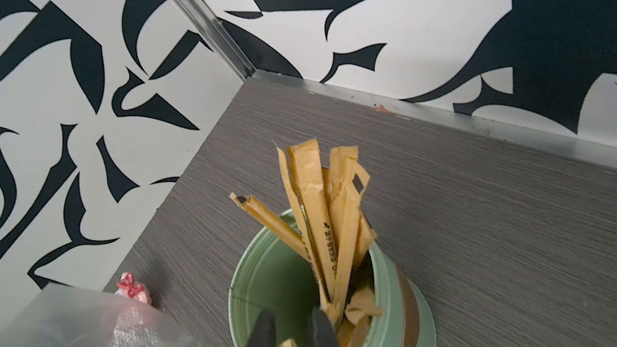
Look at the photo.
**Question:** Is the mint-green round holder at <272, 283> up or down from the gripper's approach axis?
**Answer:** down

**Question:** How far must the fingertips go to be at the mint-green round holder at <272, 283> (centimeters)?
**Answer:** about 17.6 centimeters

